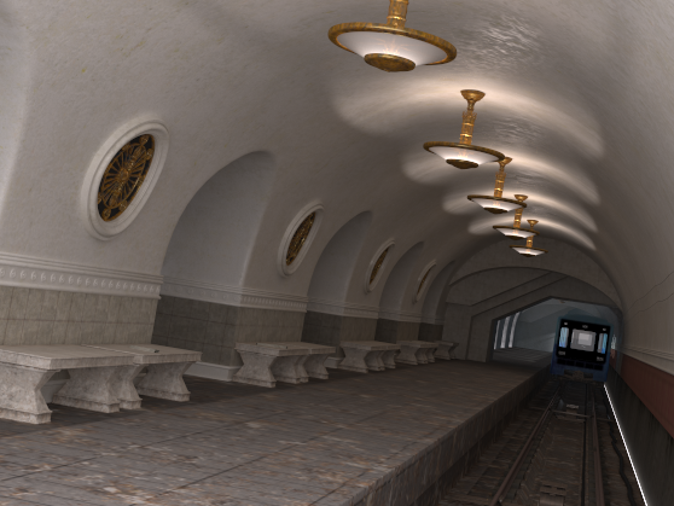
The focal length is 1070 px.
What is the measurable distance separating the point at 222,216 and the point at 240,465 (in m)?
6.81

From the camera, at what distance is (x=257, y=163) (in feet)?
43.7

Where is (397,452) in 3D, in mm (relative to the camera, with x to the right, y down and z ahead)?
(546, 1771, 9564)

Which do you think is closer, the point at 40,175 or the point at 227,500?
the point at 227,500

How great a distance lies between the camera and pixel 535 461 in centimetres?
1893

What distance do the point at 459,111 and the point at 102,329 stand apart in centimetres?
605

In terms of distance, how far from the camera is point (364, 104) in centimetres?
1308

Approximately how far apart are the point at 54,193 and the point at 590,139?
658 cm

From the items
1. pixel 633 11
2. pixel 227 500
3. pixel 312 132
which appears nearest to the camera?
pixel 227 500

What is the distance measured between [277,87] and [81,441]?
476 centimetres

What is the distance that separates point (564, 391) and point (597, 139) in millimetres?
32032

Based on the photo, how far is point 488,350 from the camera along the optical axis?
1368 inches

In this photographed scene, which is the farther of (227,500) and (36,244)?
(36,244)

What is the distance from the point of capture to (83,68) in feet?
27.5

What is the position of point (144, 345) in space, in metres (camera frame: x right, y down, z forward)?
(-1.92, 0.93, 10.97)

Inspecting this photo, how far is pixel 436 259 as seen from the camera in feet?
90.3

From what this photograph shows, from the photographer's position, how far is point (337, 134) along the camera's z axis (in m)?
13.8

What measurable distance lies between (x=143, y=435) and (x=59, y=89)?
2719 millimetres

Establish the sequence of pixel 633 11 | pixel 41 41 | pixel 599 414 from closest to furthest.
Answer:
pixel 633 11 → pixel 41 41 → pixel 599 414

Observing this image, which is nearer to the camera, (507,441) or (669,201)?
(669,201)

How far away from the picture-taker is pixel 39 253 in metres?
9.03

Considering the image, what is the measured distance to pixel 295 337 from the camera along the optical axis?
17.0 m

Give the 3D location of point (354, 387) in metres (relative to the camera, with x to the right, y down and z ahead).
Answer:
(0.27, 2.01, 16.20)
